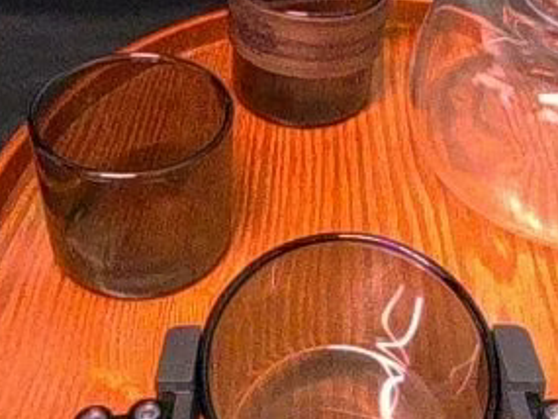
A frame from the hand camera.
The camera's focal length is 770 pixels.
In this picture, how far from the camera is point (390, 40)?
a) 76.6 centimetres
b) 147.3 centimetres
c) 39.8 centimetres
c
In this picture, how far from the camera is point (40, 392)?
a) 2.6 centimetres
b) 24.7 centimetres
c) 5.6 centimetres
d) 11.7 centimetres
b
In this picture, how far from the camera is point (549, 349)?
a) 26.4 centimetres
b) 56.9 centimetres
a
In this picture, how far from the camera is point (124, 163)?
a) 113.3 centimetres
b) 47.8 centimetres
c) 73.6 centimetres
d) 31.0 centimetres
d
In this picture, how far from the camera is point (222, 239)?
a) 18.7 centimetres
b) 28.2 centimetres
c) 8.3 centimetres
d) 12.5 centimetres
b
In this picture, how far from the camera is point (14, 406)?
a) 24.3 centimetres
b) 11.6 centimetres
a
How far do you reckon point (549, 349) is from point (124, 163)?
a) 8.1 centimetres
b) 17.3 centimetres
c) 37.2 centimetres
b
